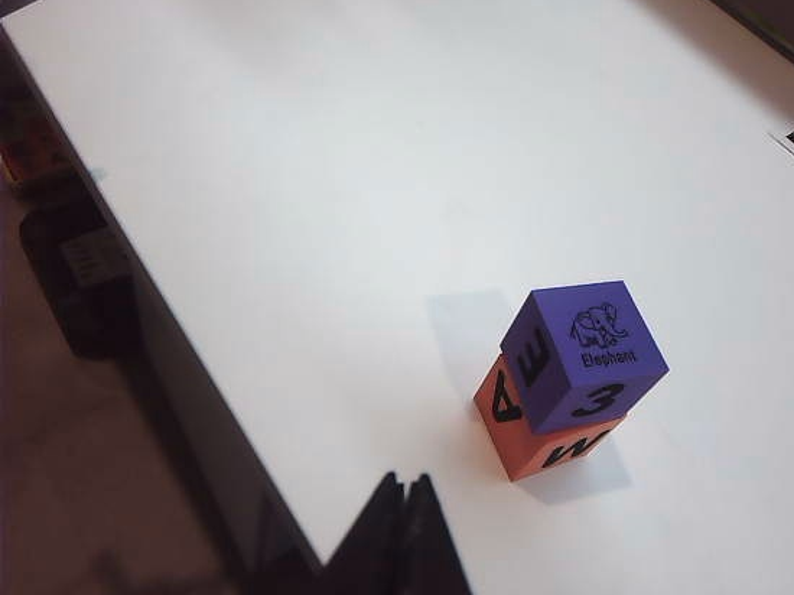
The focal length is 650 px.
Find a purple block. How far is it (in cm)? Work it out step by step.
Location: (579, 345)
Endpoints: (514, 377), (647, 327)
Apparent size = √((647 − 514)² + (377 − 327)²) = 142 px
Actual size ≈ 6.6 cm
Depth = focal length × actual size ÷ apparent size = 650 × 6.6 ÷ 142 = 30.2 cm
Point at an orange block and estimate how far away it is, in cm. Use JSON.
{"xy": [527, 454], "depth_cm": 31.9}
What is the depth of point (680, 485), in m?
0.369
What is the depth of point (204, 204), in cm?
40.2
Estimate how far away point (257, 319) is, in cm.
36.3
